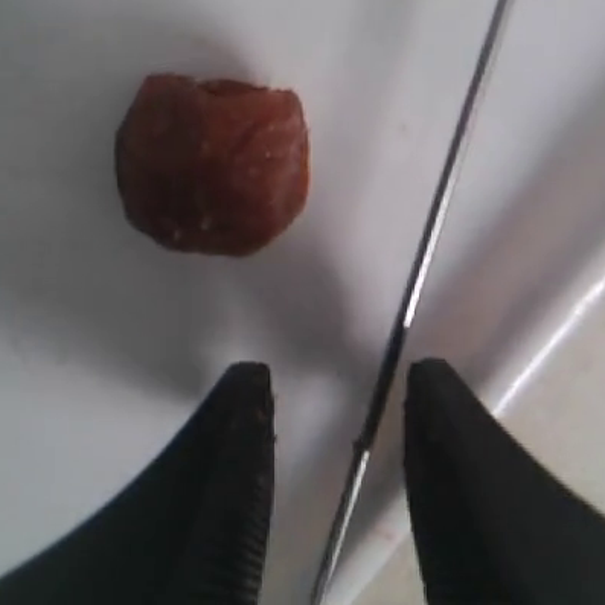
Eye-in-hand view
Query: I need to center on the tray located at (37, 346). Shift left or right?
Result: left
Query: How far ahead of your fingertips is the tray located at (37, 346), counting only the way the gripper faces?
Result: 0.8cm
